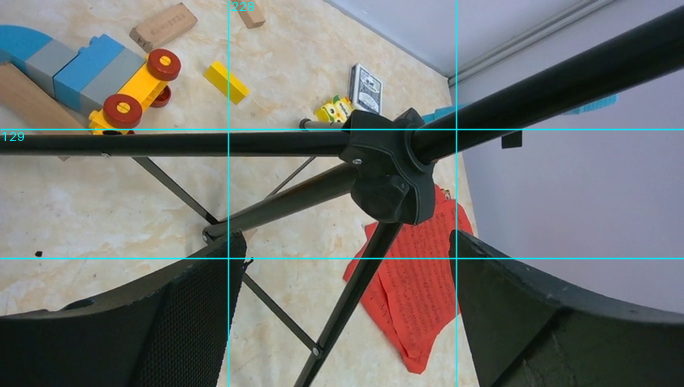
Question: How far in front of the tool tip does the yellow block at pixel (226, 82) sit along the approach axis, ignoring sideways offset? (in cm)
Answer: 27.8

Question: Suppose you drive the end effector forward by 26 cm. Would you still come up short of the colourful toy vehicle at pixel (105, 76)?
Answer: no

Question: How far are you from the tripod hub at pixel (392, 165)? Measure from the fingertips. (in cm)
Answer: 4.0

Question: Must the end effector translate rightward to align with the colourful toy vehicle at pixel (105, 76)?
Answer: no

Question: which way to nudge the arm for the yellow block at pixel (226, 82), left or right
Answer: left

